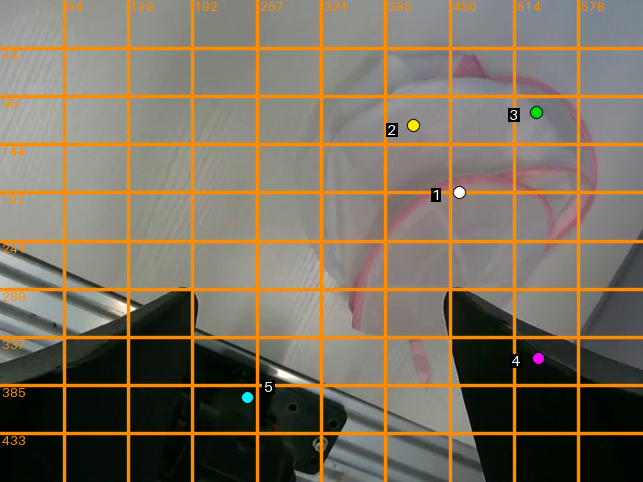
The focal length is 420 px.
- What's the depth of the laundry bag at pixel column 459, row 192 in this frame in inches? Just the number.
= 11.5
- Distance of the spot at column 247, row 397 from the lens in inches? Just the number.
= 12.8
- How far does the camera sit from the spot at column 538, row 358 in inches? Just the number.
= 3.3
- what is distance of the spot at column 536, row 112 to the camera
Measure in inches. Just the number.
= 11.3
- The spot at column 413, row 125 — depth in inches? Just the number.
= 12.1
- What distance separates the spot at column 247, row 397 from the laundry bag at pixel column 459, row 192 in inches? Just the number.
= 8.6
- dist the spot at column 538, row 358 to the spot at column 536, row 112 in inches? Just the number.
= 10.0
